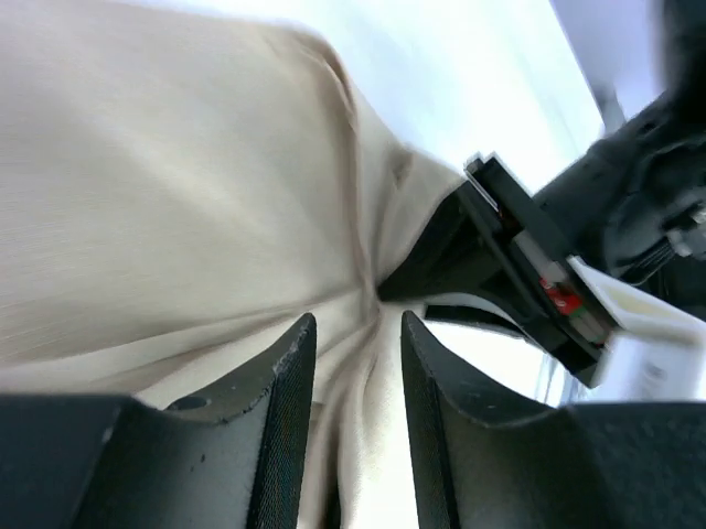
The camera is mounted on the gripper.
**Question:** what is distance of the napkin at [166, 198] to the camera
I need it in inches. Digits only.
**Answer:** 7.6

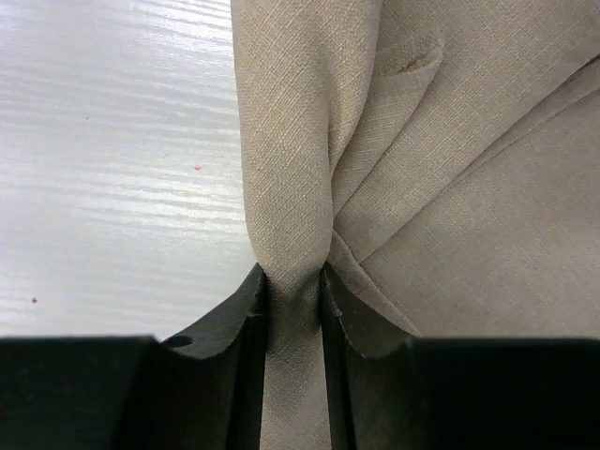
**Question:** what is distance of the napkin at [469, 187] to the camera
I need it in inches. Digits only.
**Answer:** 5.8

